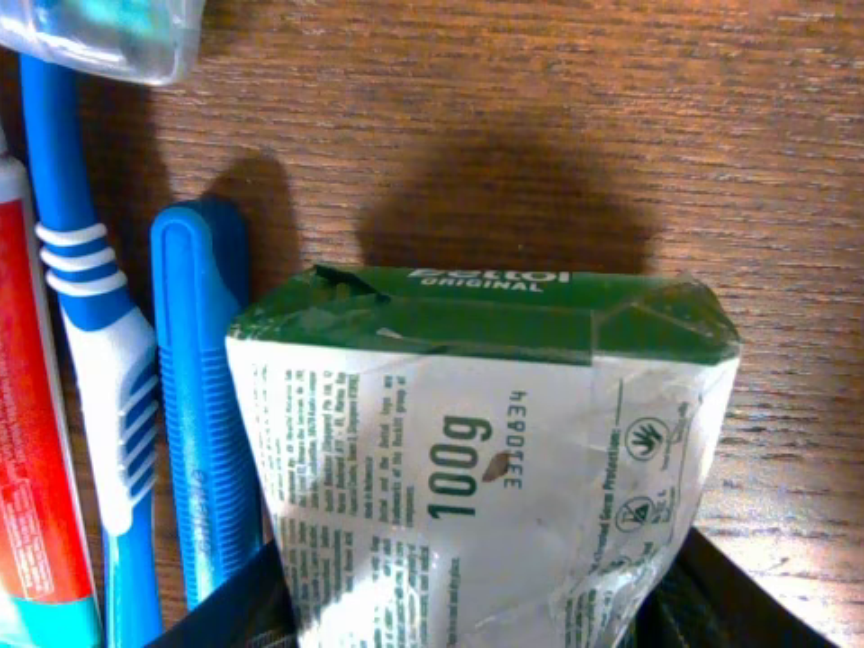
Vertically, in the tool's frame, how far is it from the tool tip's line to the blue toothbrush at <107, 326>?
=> 1.4 inches up in the wrist view.
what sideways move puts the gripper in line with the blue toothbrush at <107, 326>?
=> Close to 2.2 inches to the left.
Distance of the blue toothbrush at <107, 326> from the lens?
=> Estimated at 3.3 inches.
